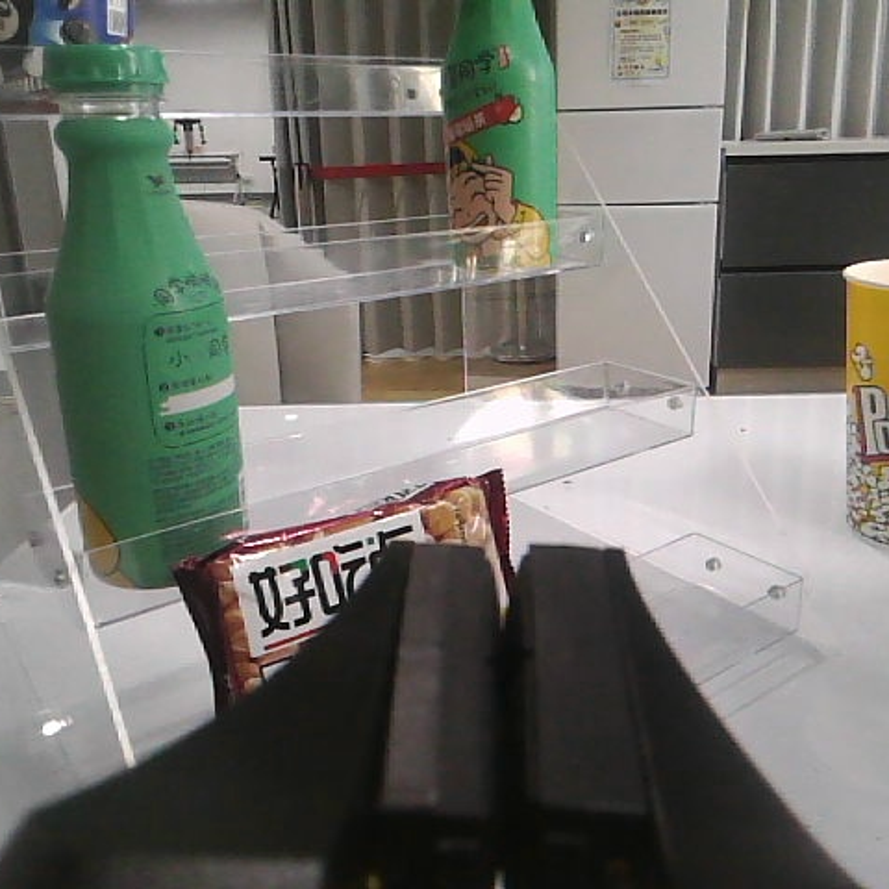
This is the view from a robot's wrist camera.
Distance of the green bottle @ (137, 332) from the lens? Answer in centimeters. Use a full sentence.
The distance between the lens and the green bottle @ (137, 332) is 33.5 cm.
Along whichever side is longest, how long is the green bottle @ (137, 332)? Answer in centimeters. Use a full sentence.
End to end, the green bottle @ (137, 332) spans about 19.7 cm.
